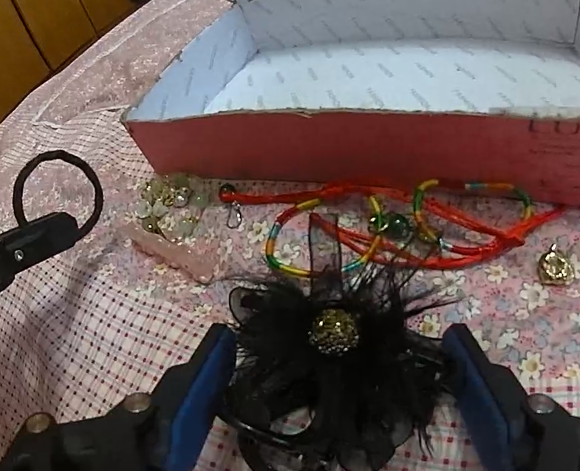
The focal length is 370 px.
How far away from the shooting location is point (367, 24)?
251 millimetres

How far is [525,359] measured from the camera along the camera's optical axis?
9.7 cm

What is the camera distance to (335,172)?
0.17 meters

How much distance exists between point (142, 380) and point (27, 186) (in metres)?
0.29

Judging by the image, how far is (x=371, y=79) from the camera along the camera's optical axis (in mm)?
221

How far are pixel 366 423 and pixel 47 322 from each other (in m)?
0.18

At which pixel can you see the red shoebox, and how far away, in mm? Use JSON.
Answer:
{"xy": [397, 153], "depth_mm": 140}

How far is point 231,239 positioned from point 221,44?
0.594 ft

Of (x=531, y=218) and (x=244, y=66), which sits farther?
(x=244, y=66)

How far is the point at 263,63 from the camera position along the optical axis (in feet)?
0.94

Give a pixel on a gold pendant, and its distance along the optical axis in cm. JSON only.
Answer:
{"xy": [556, 266], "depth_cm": 11.3}

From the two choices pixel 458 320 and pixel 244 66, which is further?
pixel 244 66

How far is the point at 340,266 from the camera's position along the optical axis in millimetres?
144

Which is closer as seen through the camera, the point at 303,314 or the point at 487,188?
the point at 303,314

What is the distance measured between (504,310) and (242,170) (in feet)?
0.46

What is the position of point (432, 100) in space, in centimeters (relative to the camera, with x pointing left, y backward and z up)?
(-7.9, -19.1, 7.7)

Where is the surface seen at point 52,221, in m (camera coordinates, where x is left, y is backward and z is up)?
(0.117, -0.156, 0.007)

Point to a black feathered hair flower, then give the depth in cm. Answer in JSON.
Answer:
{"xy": [330, 360], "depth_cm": 10.3}

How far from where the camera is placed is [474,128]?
11.6 centimetres

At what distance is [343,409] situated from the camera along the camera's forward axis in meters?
0.10
